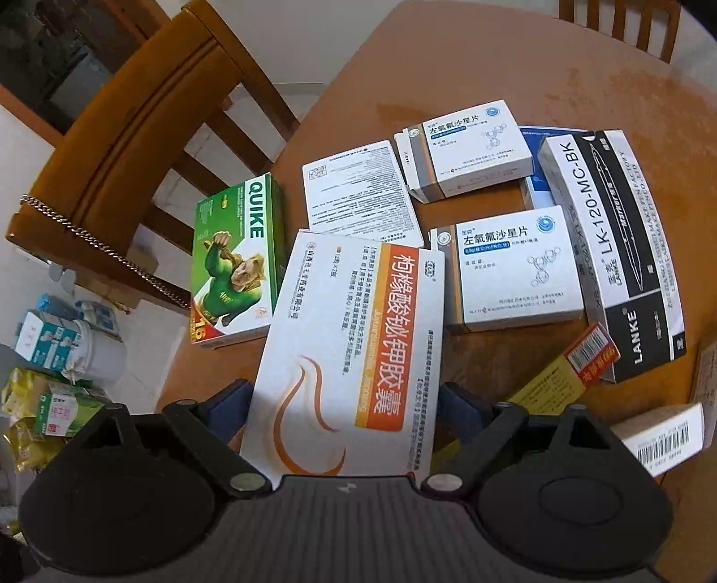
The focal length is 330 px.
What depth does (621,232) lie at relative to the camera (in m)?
0.137

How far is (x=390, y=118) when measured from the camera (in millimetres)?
263

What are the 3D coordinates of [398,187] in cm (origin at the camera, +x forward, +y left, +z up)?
(21.3, -3.5, 8.1)

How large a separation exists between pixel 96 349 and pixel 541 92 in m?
1.565

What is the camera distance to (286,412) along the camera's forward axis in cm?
12.1

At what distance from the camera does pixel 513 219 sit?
0.557 ft

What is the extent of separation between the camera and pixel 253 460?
0.368 ft

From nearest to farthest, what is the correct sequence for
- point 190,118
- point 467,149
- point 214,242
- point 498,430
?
point 498,430, point 467,149, point 214,242, point 190,118

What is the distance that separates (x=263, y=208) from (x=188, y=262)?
1.256 metres

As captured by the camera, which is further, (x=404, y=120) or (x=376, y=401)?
(x=404, y=120)

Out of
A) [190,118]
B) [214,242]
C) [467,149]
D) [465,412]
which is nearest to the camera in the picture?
[465,412]

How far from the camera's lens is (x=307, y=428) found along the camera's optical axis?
0.119 metres

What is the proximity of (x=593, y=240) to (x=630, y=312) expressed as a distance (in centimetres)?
4.5

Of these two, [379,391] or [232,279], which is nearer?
[379,391]

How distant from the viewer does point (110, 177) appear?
0.986 feet

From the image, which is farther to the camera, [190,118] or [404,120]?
[190,118]

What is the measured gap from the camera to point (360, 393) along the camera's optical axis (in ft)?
0.413

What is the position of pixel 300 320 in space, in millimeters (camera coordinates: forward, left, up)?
(140, 19, -5)

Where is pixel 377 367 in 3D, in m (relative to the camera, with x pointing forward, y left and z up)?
(0.130, -0.012, -0.023)

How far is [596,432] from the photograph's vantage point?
0.212 feet

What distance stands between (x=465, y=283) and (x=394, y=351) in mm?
71

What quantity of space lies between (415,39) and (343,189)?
26.8 centimetres

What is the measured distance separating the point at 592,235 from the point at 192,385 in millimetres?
288
